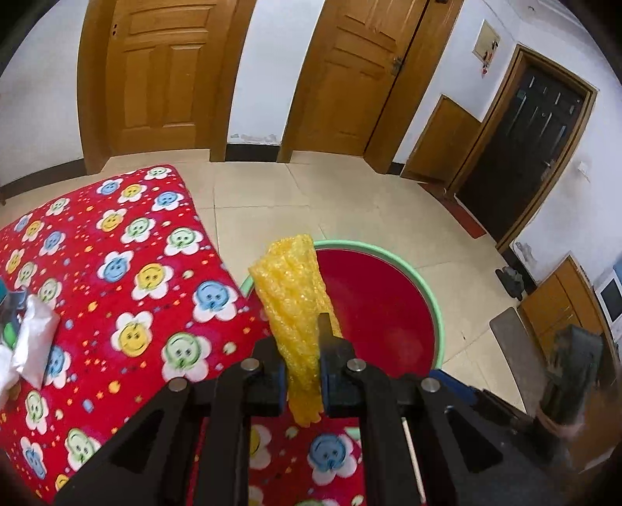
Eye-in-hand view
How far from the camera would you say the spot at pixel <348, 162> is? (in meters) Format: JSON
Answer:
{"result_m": 1.872}
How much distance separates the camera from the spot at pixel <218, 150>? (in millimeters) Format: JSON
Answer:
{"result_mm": 1302}
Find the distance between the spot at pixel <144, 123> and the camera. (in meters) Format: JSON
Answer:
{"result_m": 1.094}
